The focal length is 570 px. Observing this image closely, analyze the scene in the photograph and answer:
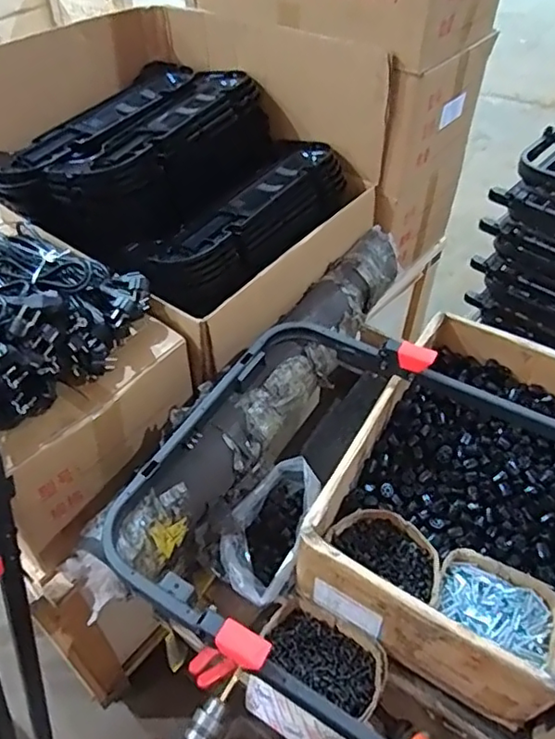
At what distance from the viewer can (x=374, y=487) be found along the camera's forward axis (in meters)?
0.93

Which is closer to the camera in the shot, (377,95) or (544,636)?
(544,636)

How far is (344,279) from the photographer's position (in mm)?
1106

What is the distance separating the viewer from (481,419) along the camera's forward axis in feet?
3.27

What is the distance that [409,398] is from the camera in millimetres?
1030

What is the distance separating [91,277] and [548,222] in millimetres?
1197

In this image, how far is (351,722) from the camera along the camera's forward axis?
0.58 meters

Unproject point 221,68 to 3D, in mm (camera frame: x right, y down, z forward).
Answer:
(-123, -666, 1229)

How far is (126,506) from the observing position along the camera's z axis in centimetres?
74.5

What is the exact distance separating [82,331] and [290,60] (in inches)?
27.08

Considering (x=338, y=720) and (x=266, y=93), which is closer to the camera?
(x=338, y=720)

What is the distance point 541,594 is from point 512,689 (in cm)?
17.5

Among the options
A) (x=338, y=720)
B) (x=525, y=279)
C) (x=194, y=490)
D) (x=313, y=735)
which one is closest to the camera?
(x=338, y=720)

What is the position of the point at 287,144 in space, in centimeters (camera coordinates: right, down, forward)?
(2.2, -49.8, 124.0)

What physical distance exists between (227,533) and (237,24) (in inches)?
39.05

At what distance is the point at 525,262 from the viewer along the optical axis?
63.64 inches

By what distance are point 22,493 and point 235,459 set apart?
0.29 meters

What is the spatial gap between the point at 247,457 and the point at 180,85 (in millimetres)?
810

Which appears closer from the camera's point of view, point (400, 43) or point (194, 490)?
point (194, 490)

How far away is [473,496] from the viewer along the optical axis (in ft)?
3.02

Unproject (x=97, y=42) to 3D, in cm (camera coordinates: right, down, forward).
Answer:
(-36.8, -67.0, 113.0)

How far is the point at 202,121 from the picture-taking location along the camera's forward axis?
3.416 ft

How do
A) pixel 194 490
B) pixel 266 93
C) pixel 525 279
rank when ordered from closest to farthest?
pixel 194 490 → pixel 266 93 → pixel 525 279
